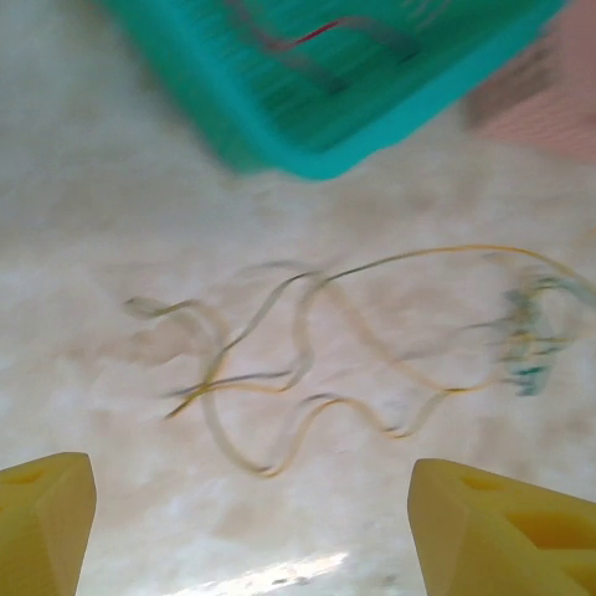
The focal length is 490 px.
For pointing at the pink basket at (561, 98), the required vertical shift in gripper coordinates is up.
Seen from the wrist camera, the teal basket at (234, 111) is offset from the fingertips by 0.8 cm to the left.
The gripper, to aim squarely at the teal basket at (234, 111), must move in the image up.
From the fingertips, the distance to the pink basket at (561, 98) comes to 35.6 cm.
